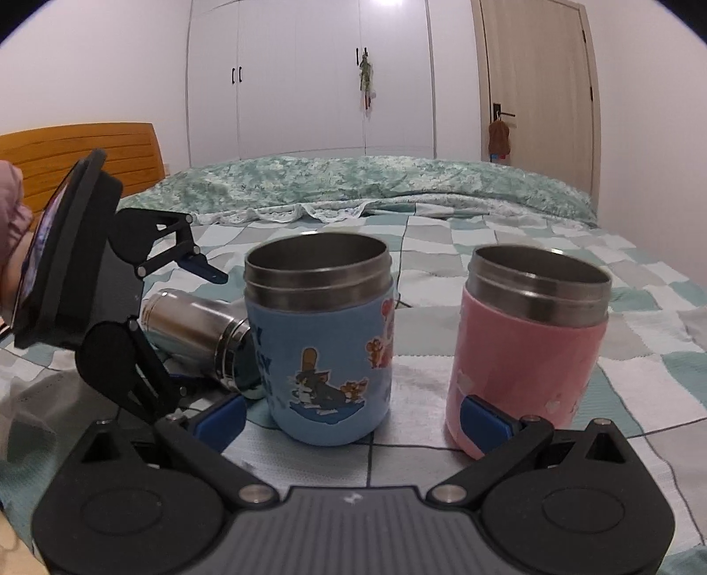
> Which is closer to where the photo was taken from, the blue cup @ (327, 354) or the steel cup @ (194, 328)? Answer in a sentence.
Between the blue cup @ (327, 354) and the steel cup @ (194, 328), the lens is nearest to the blue cup.
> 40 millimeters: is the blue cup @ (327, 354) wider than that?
Yes
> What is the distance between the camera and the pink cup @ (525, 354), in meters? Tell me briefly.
The pink cup @ (525, 354) sits 0.133 meters from the camera.
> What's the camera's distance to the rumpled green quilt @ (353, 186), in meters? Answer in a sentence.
From the viewpoint of this photo, the rumpled green quilt @ (353, 186) is 0.916 meters away.
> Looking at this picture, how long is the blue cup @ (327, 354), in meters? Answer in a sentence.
The overall length of the blue cup @ (327, 354) works out to 0.132 meters.
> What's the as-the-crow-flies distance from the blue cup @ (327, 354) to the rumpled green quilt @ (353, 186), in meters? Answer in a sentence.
Measured point to point, the blue cup @ (327, 354) and the rumpled green quilt @ (353, 186) are 0.860 meters apart.
